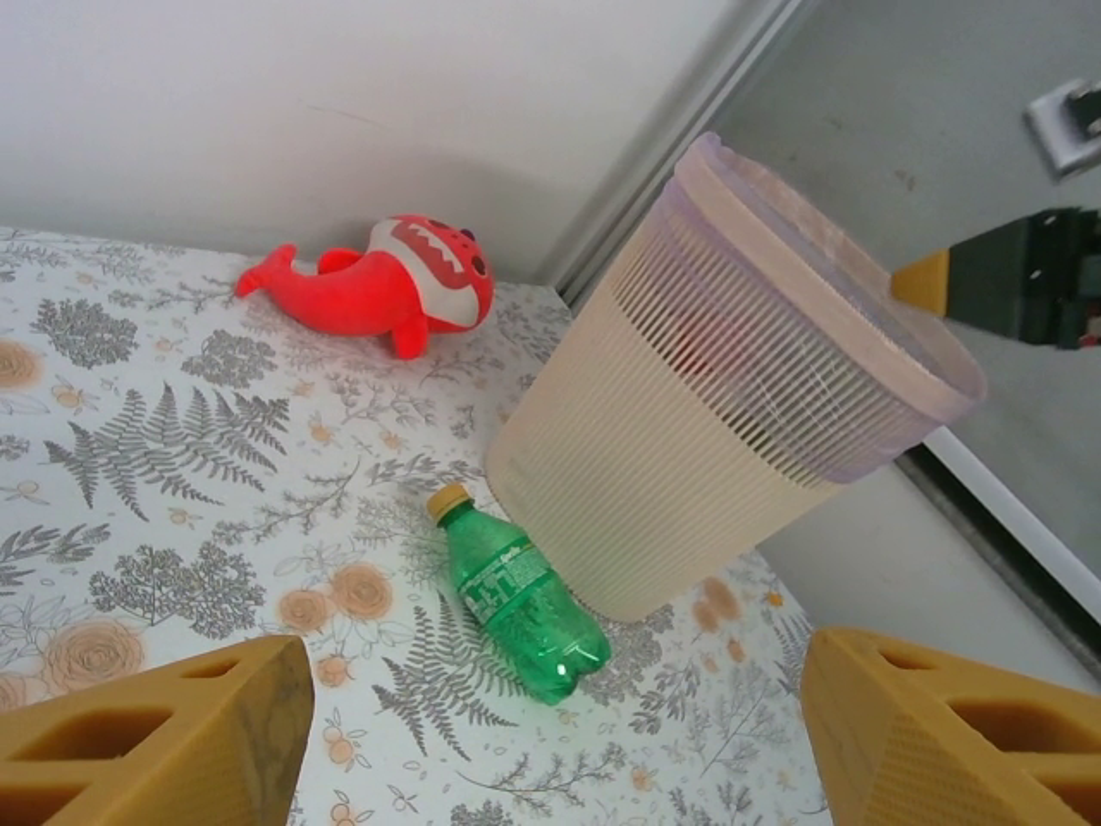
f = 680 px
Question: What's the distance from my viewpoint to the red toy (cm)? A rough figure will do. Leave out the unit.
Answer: 59

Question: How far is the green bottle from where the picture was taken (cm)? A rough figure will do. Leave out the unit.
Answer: 43

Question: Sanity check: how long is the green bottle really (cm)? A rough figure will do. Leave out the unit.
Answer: 15

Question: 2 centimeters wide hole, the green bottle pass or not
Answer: No

